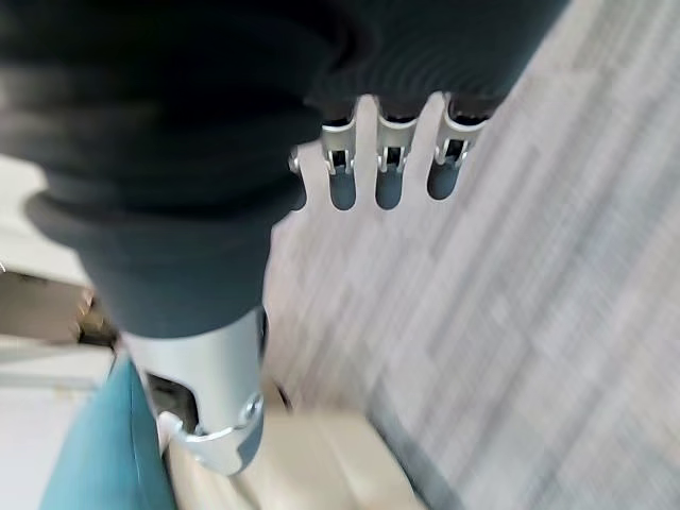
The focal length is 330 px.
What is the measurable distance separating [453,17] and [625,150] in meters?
0.733

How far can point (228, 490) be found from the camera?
0.523 metres

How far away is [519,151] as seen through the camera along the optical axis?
727 millimetres

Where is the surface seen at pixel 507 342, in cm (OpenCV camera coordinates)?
(35.3, 14.1, 65.7)

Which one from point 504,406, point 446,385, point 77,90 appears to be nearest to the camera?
point 77,90

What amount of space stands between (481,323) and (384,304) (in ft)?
0.901

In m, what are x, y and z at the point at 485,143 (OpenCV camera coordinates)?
(0.375, -0.297, 0.799)

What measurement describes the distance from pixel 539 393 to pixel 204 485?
0.576 m

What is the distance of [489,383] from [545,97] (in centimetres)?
60.0

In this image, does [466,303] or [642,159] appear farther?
[466,303]

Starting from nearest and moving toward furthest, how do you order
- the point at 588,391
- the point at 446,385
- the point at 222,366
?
the point at 222,366 → the point at 588,391 → the point at 446,385

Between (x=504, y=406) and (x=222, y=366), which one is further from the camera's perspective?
(x=504, y=406)

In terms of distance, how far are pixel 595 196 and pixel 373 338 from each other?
570 millimetres

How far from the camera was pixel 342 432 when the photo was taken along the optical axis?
0.771m

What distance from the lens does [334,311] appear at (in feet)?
3.510

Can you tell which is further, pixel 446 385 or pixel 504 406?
pixel 446 385

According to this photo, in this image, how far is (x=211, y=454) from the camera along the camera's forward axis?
69mm

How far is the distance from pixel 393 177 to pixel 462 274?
66.6 cm

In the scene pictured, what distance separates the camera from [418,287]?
85.3 centimetres

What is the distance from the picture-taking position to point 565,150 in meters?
0.653

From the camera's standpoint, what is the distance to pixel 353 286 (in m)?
1.033

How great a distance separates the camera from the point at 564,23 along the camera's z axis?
0.713m

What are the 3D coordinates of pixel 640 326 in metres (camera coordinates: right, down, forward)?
(0.475, 0.086, 0.510)
